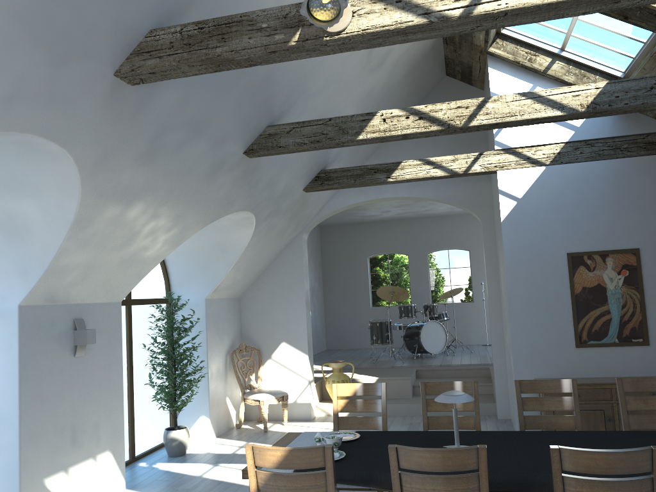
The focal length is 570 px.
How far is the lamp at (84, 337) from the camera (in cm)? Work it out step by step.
Endpoints: (81, 318), (82, 356)
Real size ~ 32.7 cm
Size in pixels = sqrt((82 - 81)**2 + (356 - 318)**2) = 38 px
Depth = focal length * real size / size in pixels = 570 * 32.7 / 38 = 490.5 cm
